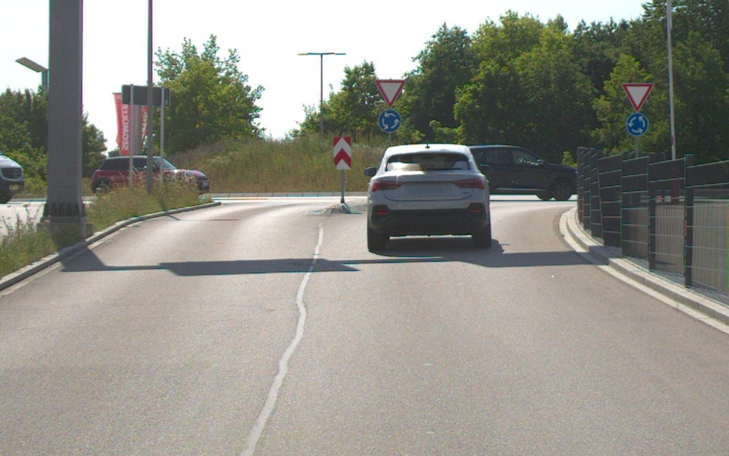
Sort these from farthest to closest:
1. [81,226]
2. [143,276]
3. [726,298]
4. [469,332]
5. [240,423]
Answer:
[81,226] > [143,276] > [726,298] > [469,332] > [240,423]

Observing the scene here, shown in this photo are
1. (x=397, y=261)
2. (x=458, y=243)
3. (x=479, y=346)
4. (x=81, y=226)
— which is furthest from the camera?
(x=81, y=226)

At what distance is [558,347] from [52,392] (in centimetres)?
420

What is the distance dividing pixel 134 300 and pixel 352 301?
242 cm

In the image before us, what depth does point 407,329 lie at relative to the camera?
17.1 meters

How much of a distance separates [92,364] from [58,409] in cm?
268

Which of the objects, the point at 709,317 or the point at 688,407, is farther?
the point at 709,317

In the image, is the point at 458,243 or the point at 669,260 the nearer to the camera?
the point at 669,260

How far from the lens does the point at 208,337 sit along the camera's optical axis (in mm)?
16730

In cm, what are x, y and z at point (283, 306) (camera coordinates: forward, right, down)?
(1969, -81, 78)

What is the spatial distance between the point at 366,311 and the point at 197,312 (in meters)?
1.69

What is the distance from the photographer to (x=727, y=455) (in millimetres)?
9976

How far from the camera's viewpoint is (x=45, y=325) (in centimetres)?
1829

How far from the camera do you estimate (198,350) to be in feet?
51.3

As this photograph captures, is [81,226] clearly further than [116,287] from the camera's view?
Yes

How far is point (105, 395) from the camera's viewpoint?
12791mm

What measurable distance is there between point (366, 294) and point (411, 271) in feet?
11.6

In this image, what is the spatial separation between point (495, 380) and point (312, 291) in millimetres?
8310

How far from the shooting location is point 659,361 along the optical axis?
1431 cm

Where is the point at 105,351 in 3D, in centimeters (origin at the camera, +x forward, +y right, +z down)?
(1579, -206, 98)

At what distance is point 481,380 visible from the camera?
1332cm

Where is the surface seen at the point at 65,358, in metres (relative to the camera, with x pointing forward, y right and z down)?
(15.24, -2.29, 0.99)

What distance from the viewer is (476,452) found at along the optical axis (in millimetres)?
10219
